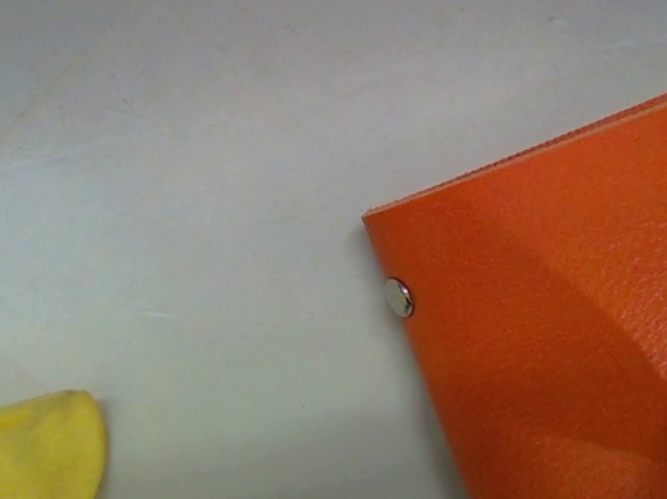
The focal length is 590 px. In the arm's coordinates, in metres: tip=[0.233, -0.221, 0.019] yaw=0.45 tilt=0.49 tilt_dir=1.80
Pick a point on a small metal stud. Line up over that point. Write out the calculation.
Small metal stud: pixel (397, 293)
Where the gripper would land: (389, 409)
Error right in the picture ≈ 0.000 m
Error up in the picture ≈ 0.021 m
Picture right, in the arm's axes = (cos(yaw), sin(yaw)) = (cos(0.45), sin(0.45)) = (0.900, 0.435)
Picture up, in the arm's axes = (-sin(yaw), cos(yaw)) = (-0.435, 0.900)
Move = error right × picture right + error up × picture up = 0.000 × (0.900, 0.435) + 0.021 × (-0.435, 0.900) = (-0.009, 0.019) m
Goal = tip + move = (0.233, -0.221) + (-0.009, 0.019) = (0.224, -0.202) m
Distance to move = √((-0.009)² + 0.019²) = 0.021 m
Already lined up (within 0.02 m)? 0.021 ≥ 0.02, so no
